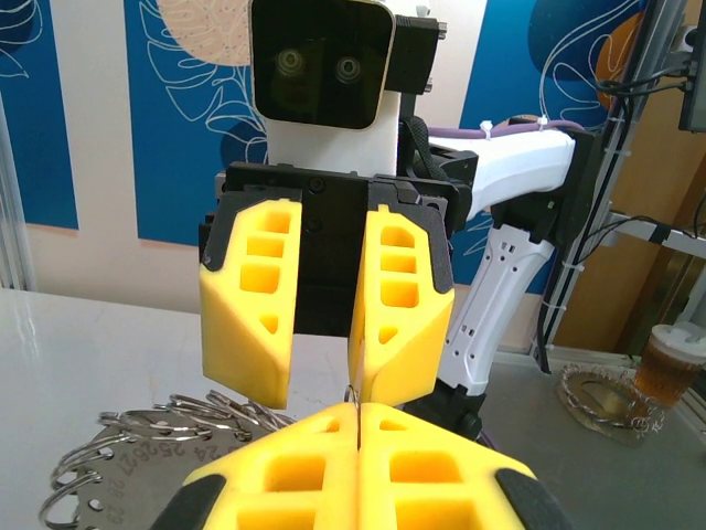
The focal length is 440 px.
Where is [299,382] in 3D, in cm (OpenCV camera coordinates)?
(-8.7, 18.9, 69.3)

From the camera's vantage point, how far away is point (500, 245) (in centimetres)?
48.1

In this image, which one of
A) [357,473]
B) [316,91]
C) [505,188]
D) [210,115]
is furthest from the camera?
[210,115]

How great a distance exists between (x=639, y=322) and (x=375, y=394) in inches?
45.45

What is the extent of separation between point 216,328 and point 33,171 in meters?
0.852

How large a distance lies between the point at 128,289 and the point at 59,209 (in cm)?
18.8

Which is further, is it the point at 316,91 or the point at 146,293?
the point at 146,293

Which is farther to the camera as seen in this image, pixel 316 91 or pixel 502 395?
pixel 502 395

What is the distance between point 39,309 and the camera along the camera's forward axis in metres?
0.769

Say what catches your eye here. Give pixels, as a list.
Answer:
- round stamped metal tag (143,477)

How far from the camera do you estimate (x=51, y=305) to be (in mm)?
785

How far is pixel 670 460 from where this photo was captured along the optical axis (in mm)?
646

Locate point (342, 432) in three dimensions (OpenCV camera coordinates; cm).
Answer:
(-0.2, 3.0, 7.8)

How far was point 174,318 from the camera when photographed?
0.802 meters

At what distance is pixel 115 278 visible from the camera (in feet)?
2.736

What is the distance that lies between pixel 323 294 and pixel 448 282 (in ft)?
0.201

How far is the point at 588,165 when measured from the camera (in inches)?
16.50

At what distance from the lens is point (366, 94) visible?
0.141 m
